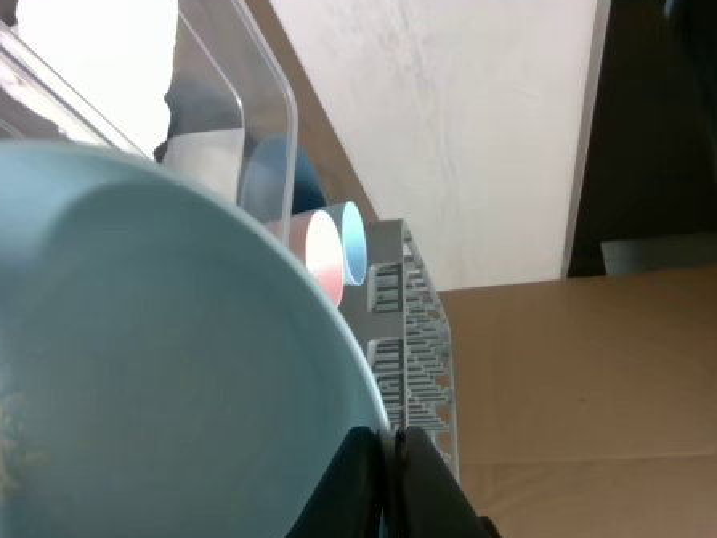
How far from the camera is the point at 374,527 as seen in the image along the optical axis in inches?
2.77

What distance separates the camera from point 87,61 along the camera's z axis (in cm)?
27.3

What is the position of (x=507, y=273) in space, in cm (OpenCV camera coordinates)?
(35.4, 1.1, 121.4)

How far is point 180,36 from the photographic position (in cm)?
28.8

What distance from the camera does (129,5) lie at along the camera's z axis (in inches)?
10.64

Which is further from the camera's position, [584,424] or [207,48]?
[584,424]

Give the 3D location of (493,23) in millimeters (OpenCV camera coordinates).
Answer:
(154, -279, 580)

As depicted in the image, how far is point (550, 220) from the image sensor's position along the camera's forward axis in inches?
39.05

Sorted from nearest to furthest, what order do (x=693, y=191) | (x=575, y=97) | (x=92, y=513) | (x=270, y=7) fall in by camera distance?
(x=92, y=513) < (x=270, y=7) < (x=575, y=97) < (x=693, y=191)

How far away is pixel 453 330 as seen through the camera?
126.5 centimetres

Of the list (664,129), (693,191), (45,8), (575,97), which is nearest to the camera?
(45,8)

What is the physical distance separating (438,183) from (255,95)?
0.583 meters

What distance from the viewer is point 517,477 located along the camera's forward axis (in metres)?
1.104

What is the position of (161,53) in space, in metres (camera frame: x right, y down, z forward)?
(-0.110, -0.121, 0.298)

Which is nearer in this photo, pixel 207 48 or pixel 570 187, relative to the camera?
pixel 207 48

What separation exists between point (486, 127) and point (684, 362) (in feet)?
2.462

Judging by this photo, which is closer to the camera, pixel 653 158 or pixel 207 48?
pixel 207 48

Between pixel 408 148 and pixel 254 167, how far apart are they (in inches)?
19.55

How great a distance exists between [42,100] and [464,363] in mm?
1095

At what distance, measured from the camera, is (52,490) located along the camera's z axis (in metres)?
0.131

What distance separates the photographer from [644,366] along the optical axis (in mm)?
1111

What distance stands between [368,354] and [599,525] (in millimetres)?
765

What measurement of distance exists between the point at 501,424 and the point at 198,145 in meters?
1.010
